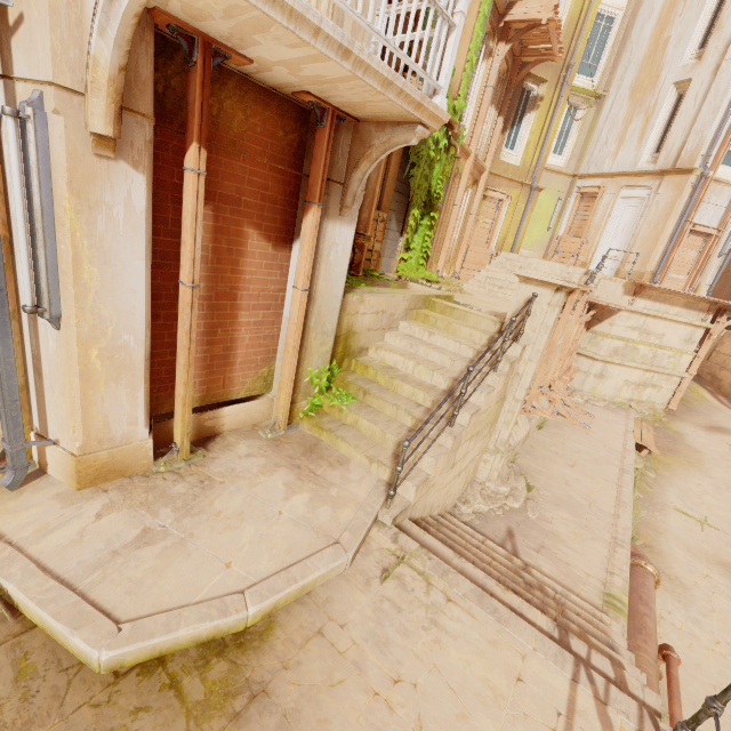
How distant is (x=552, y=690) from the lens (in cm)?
316

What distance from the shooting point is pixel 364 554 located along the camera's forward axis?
4.07 m

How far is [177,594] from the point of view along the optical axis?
3.07m

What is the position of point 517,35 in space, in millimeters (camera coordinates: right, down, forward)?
(5094, -11009, 12211)

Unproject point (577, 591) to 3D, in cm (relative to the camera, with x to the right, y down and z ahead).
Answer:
(348, 370, 600)

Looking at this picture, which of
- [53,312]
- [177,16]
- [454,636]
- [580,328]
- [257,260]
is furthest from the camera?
[580,328]

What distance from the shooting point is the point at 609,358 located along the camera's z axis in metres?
15.1

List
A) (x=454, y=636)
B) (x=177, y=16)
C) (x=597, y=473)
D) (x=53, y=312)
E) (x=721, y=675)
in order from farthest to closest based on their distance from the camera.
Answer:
(x=597, y=473) → (x=721, y=675) → (x=454, y=636) → (x=53, y=312) → (x=177, y=16)

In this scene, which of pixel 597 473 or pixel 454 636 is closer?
pixel 454 636

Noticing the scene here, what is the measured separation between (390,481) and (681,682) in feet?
23.3

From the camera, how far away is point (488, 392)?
597 centimetres

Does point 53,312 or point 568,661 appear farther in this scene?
point 568,661

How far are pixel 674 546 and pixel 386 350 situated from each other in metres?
9.45

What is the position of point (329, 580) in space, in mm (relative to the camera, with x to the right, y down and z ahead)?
(-362, 2165, 3676)

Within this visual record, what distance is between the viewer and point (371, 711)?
9.02ft

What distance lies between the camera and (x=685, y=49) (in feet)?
50.3

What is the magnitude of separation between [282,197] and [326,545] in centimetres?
421

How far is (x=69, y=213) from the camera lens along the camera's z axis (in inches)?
117

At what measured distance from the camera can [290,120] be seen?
4.41m

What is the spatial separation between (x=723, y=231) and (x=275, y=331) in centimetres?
2014

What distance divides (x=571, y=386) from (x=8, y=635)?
699 inches

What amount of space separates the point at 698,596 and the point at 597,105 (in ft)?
70.5

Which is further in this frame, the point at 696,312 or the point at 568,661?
the point at 696,312
